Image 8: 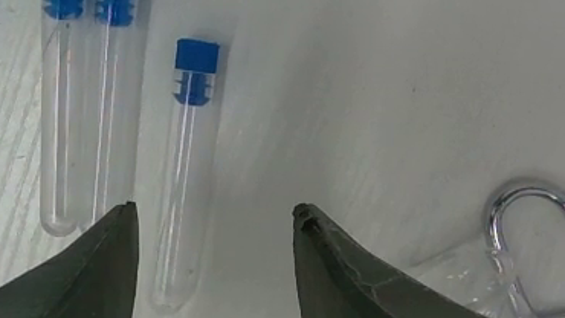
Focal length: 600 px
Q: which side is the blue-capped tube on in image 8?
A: left
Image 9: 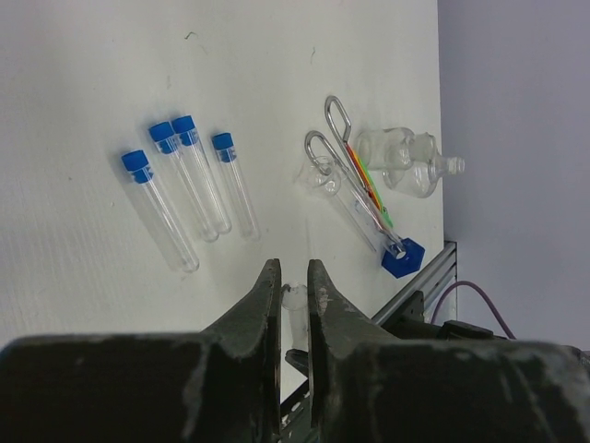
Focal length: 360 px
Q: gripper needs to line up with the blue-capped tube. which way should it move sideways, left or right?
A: left
